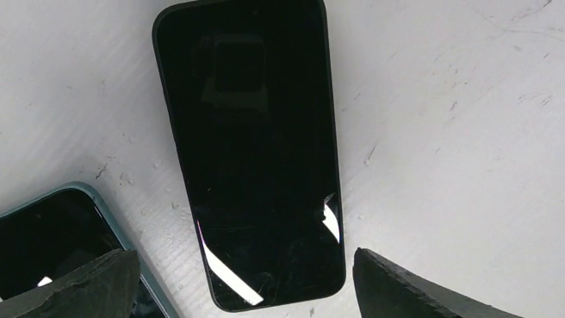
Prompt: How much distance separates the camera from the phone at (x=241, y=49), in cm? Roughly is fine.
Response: 16 centimetres.

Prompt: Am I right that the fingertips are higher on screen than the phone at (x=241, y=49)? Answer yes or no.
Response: No.

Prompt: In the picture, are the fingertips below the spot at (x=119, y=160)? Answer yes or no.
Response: Yes.

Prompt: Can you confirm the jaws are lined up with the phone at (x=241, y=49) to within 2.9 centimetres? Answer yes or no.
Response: No.

